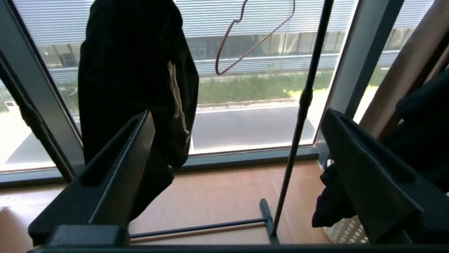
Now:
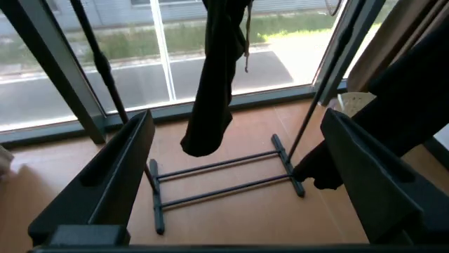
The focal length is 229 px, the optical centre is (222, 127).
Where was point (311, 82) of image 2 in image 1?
[312, 142]
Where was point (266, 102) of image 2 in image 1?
[260, 161]
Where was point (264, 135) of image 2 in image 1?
[253, 199]
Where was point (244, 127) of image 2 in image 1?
[232, 188]
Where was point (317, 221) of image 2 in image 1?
out of view
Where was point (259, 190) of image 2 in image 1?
out of view
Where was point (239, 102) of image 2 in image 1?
[230, 160]
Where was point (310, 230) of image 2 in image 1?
out of view
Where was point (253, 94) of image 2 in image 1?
[247, 151]
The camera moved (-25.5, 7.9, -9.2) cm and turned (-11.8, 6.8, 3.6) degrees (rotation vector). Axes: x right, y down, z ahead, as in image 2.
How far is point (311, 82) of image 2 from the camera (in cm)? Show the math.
Match in image 1: (312, 142)
Lens distortion: small
Corrected for the turn = (312, 142) rotated by (11.8, -6.8, -3.6) degrees = (282, 90)
Parallax in x = 282 - 311 = -29 px
Pixels from centre = 282 - 222 = 60 px
Depth = (focal length · move right - pixels from centre · move ahead) / parallax = (229 · (-25.5) - 60 · (-9.2)) / (-29) = (-5839.5 - (-552)) / (-29) = -5287.5 / (-29) = 182.3 cm
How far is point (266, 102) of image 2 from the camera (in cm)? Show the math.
Match in image 1: (260, 161)
Lens distortion: small
Corrected for the turn = (260, 161) rotated by (11.8, -6.8, -3.6) degrees = (233, 112)
Parallax in x = 233 - 266 = -33 px
Pixels from centre = 233 - 222 = 11 px
Depth = (focal length · move right - pixels from centre · move ahead) / parallax = (229 · (-25.5) - 11 · (-9.2)) / (-33) = (-5839.5 - (-101.2)) / (-33) = -5738.3 / (-33) = 173.9 cm
